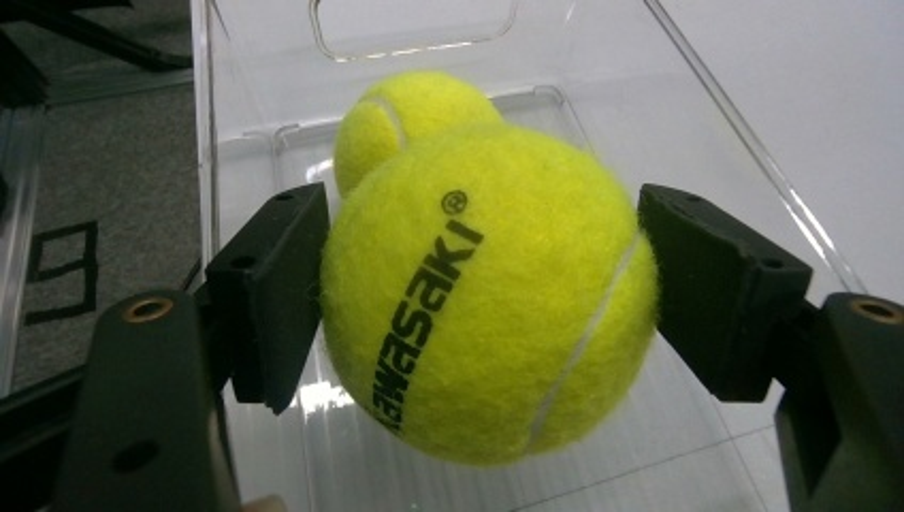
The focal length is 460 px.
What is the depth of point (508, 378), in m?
0.062
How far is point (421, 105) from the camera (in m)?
0.142
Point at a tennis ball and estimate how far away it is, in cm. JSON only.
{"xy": [487, 272], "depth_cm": 6.1}
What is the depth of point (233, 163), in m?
0.208
